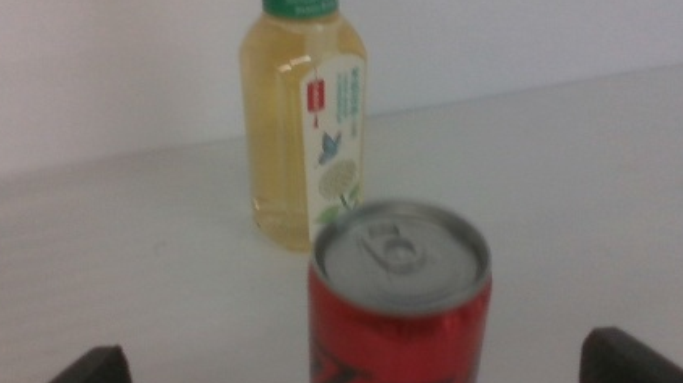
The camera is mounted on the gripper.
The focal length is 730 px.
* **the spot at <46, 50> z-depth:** 49.3 cm
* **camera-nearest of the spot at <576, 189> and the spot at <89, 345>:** The spot at <89, 345>
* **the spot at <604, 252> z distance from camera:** 46.5 cm
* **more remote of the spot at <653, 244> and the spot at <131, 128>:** The spot at <131, 128>
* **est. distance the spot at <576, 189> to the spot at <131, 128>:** 32.8 cm
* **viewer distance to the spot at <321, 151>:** 41.9 cm
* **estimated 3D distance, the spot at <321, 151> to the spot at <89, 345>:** 16.4 cm
